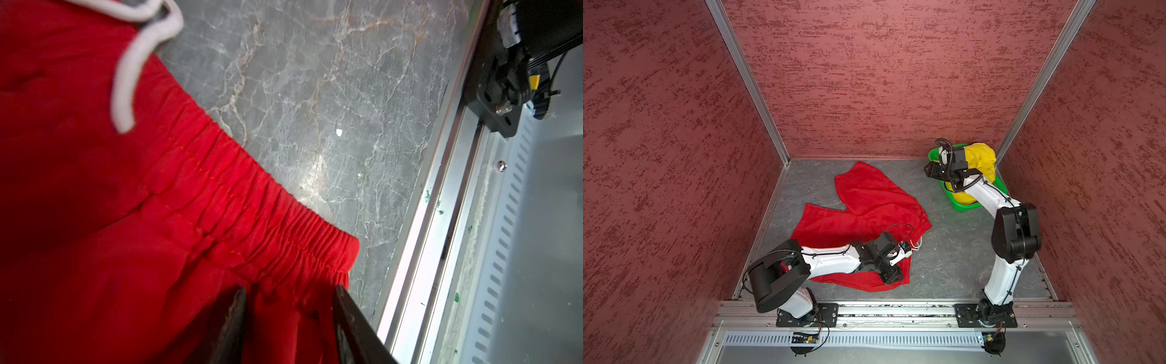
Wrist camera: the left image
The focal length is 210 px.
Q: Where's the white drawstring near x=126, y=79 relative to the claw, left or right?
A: Going by the photo, left.
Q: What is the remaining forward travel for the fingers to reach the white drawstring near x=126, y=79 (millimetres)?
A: Something like 31mm.
